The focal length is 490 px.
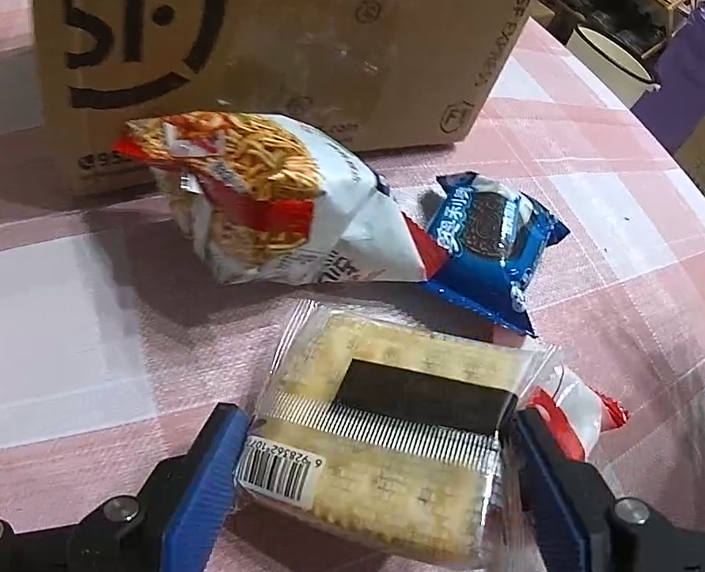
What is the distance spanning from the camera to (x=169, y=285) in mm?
202

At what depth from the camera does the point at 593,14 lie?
64.52 inches

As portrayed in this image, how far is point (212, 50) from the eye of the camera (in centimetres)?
17.5

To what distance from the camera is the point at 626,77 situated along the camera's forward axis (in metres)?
1.18

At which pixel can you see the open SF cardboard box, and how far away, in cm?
(272, 45), 18.7 cm

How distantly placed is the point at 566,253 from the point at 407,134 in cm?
12.3

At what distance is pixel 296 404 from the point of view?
0.415 feet

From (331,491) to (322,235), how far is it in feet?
0.33

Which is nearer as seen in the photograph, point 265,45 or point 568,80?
point 265,45

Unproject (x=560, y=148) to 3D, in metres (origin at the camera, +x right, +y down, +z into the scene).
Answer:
(0.167, -0.112, 0.357)

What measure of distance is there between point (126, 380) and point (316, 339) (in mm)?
85

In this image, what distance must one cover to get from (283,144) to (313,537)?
5.57 inches

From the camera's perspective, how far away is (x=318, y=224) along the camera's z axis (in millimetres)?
174

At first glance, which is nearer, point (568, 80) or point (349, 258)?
point (349, 258)

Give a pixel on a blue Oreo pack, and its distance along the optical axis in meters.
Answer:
(490, 242), 0.222 meters

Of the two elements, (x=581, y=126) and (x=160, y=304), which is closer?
(x=160, y=304)

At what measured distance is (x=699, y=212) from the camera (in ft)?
1.25

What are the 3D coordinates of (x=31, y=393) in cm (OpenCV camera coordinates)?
(-12.7, 4.2, 15.7)

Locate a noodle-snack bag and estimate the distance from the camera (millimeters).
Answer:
(272, 203), 152 millimeters

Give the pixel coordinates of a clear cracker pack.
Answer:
(391,432)

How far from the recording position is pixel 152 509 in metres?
0.07
